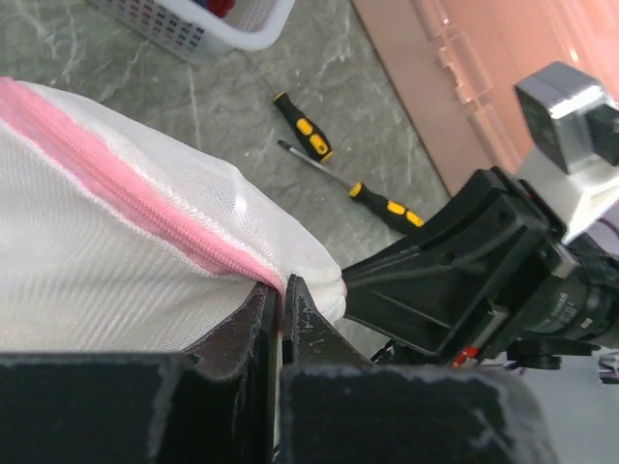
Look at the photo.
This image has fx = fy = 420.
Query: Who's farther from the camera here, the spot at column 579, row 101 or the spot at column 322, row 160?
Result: The spot at column 322, row 160
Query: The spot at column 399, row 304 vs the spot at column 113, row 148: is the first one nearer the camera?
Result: No
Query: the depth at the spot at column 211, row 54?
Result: 37.1 centimetres
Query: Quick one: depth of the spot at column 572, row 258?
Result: 18.7 centimetres
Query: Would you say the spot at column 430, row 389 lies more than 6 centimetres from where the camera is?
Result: No
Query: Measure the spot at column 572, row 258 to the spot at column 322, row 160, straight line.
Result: 30.1 centimetres
